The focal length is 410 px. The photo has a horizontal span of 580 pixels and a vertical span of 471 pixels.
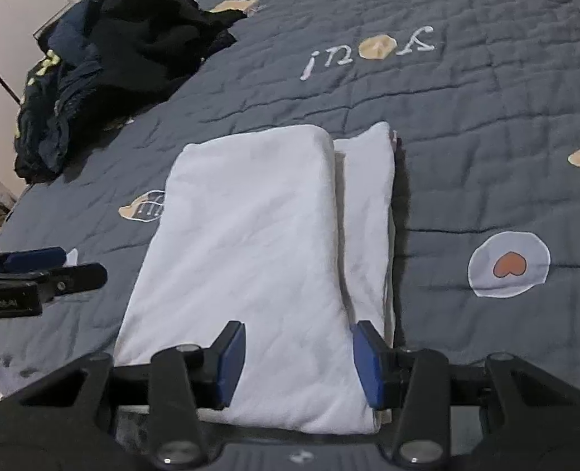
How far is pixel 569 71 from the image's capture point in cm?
37.2

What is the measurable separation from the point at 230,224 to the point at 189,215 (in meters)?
0.064

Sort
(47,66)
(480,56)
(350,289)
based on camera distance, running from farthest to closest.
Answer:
1. (47,66)
2. (480,56)
3. (350,289)

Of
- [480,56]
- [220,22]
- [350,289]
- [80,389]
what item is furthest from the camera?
[220,22]

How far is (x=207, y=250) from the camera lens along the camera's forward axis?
1.274 feet

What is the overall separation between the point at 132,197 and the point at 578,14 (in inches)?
27.45

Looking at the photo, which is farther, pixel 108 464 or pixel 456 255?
pixel 456 255

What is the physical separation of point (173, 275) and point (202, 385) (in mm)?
318

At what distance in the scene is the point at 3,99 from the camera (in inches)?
69.17

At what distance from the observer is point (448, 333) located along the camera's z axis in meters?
0.283

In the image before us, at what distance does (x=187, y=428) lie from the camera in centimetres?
6.3

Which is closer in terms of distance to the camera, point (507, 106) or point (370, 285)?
point (370, 285)

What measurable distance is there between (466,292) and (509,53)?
0.332 m

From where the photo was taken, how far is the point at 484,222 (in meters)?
0.325

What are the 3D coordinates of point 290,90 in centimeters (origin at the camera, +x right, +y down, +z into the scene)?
(0.0, -20.7, 56.9)

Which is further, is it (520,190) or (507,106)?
(507,106)

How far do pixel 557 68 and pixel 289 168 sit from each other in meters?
0.338

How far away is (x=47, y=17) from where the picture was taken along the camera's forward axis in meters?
1.951

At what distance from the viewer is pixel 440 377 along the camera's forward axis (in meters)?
0.079

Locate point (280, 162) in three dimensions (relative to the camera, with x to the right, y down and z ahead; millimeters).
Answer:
(-9, -70, 394)

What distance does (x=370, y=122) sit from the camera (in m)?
0.462

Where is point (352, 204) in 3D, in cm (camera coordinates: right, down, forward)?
(5.3, -2.7, 35.3)

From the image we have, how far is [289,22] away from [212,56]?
0.542 feet
